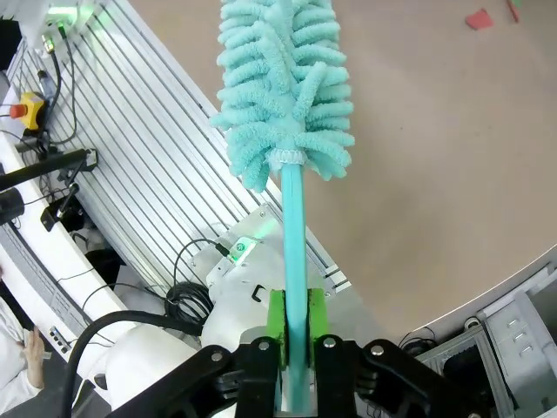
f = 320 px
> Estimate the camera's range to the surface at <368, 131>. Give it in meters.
0.369 m.
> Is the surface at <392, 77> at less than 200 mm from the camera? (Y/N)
N
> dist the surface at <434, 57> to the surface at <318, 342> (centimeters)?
About 36.3 cm.
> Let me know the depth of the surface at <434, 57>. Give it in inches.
Its depth is about 12.3 in.
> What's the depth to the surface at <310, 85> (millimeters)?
Roughly 120 mm.
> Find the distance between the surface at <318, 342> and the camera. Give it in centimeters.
The camera is 10.4 cm from the surface at <318, 342>.
